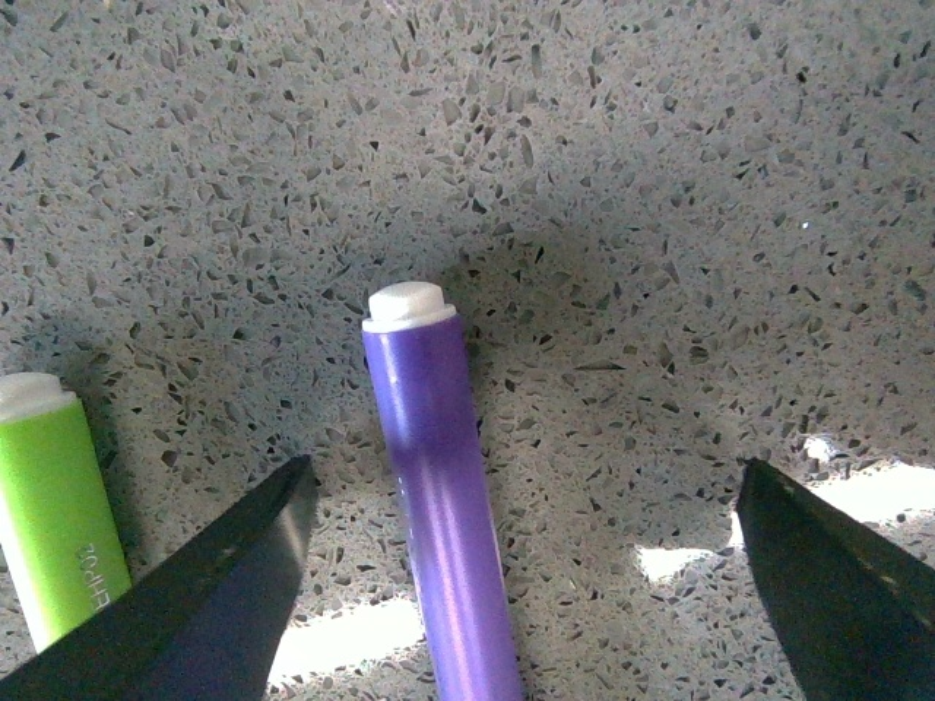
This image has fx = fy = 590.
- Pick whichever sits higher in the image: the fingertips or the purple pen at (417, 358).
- the purple pen at (417, 358)
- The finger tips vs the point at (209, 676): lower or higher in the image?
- higher
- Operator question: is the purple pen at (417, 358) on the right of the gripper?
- no
